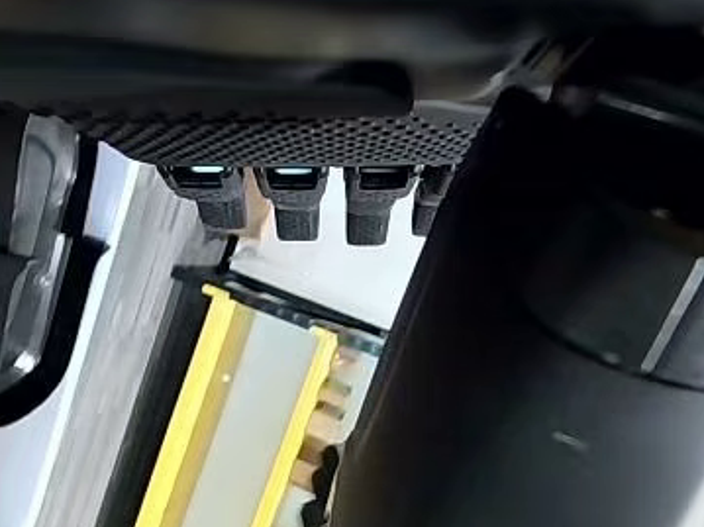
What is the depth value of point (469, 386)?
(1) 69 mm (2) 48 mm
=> (1) 69 mm
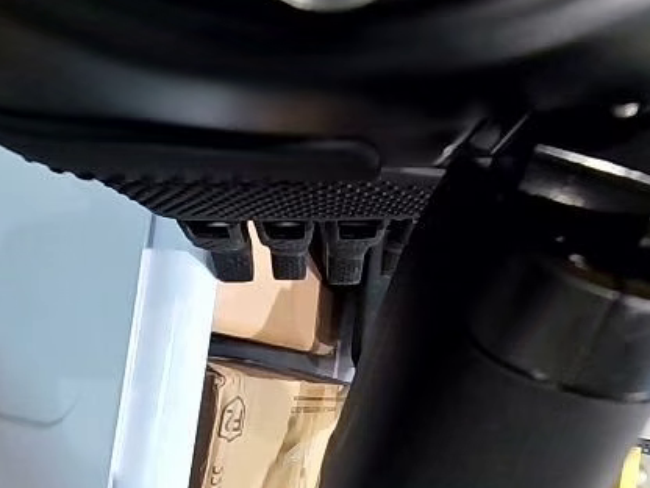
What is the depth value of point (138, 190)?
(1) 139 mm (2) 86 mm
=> (2) 86 mm
